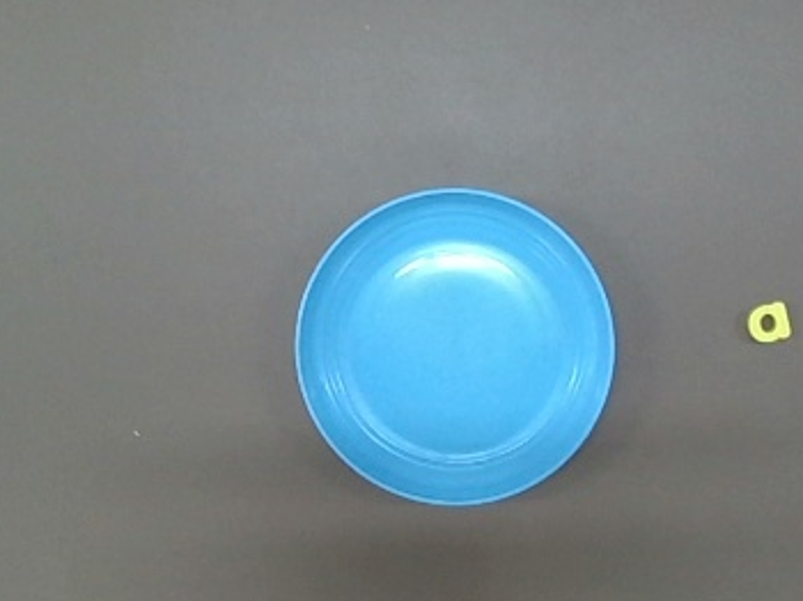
### What distance separates the blue plate from the camera, in mm?
About 569 mm

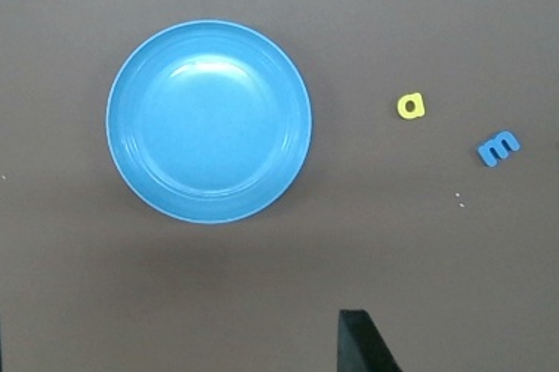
### What distance separates the blue plate from the camera, in mm?
About 570 mm

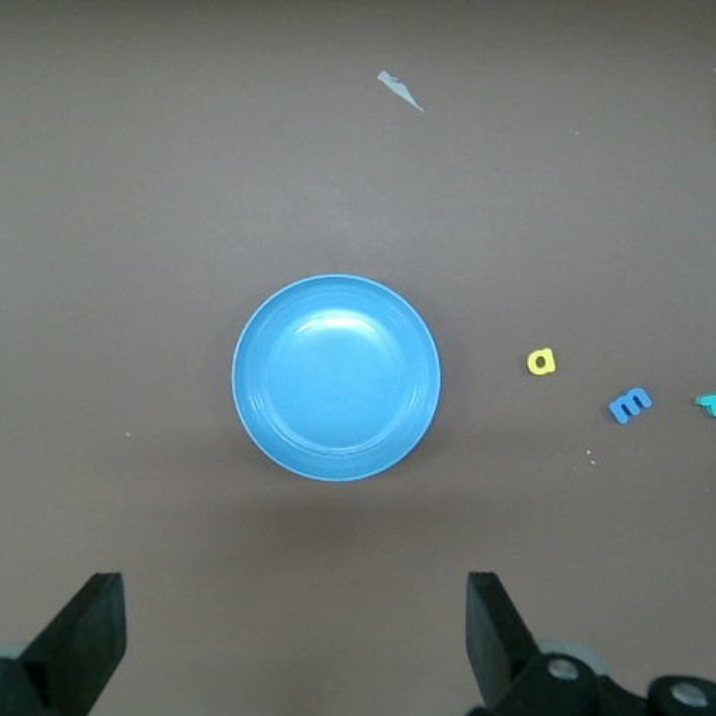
### What distance separates the empty blue plate from the camera, in mm?
About 569 mm

